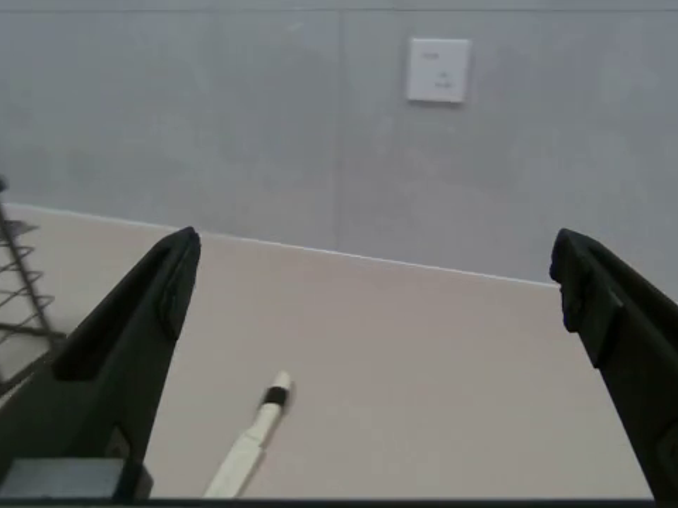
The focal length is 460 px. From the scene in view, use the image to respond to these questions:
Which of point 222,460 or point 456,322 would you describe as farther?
point 456,322

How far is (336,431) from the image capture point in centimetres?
43.5

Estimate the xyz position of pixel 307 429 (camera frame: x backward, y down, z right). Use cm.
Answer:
(-43.5, 16.7, -3.0)

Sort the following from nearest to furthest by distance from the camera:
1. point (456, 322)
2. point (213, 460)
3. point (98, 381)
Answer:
point (98, 381) < point (213, 460) < point (456, 322)

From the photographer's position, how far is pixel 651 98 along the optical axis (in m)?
0.593

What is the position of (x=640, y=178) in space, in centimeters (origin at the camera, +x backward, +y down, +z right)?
(-64.2, -10.8, 43.1)

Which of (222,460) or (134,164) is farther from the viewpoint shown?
(134,164)

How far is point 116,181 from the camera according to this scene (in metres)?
0.922

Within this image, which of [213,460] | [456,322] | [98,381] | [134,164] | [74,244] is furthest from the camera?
[134,164]

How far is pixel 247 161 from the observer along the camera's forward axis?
846 millimetres

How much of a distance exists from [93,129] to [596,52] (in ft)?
2.797

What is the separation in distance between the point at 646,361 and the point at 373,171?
28.27 inches

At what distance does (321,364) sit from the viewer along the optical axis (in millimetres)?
507

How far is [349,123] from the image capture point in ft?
2.479

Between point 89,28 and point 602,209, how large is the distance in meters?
0.893

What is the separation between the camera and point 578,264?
0.357 feet

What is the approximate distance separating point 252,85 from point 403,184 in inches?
11.92

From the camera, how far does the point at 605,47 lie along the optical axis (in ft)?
1.920

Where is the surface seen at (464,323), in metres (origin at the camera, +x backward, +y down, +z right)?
(-0.571, 0.088, 0.156)

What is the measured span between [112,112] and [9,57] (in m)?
0.195

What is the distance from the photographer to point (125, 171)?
914mm

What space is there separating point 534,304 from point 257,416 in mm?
390

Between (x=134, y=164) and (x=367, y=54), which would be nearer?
(x=367, y=54)
